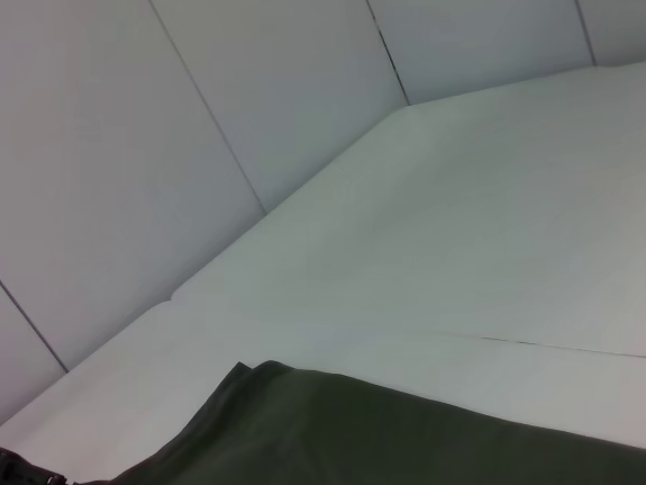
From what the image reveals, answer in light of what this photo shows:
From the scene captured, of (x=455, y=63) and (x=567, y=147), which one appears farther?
(x=455, y=63)

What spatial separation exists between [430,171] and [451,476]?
0.549 metres

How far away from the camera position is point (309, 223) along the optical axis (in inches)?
38.13

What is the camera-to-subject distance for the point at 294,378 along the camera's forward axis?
2.047ft

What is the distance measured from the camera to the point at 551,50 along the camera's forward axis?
3.289ft

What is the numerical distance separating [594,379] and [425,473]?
13.0 centimetres

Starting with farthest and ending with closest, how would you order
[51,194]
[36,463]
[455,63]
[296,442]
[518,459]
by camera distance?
[455,63] → [51,194] → [36,463] → [296,442] → [518,459]

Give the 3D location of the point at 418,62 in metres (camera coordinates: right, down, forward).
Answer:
(0.166, -0.313, 1.186)

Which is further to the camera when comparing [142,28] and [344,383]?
[142,28]

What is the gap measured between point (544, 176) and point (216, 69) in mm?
524

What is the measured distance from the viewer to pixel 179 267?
1.015m

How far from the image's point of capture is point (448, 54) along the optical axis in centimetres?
113.4

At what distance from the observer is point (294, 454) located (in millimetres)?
532

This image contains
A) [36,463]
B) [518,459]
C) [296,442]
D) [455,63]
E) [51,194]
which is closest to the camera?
[518,459]

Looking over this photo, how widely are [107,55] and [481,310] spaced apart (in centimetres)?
62.7

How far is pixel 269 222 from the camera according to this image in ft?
3.468

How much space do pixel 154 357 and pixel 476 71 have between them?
68.4cm

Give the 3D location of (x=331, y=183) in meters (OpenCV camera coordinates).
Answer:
(0.014, -0.092, 1.070)

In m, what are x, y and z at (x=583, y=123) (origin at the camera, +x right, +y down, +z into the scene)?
(0.316, -0.144, 0.824)

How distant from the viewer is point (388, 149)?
3.578ft

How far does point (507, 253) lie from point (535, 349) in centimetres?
15.6

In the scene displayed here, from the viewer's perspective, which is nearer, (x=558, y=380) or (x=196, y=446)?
(x=558, y=380)

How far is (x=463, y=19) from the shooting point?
107.3cm
